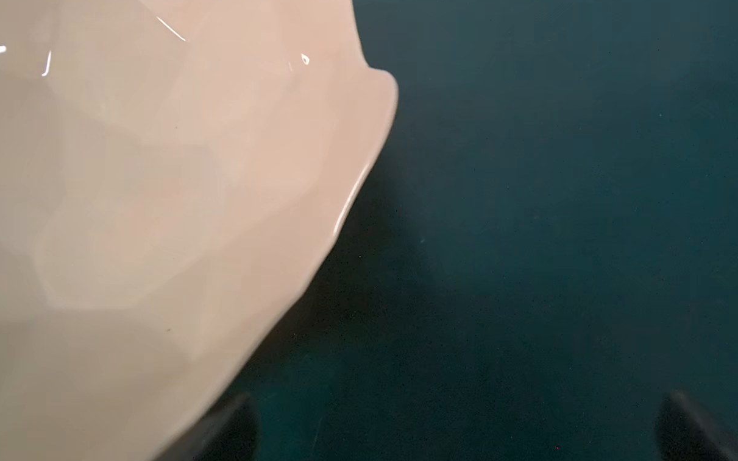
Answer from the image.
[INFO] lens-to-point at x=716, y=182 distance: 0.168 m
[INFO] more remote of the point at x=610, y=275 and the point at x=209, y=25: the point at x=209, y=25
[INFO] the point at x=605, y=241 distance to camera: 0.165 m
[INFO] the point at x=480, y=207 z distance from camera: 0.182 m
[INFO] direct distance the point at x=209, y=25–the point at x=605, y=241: 0.225 m
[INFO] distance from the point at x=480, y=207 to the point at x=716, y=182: 0.117 m
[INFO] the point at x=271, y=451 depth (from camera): 0.157 m
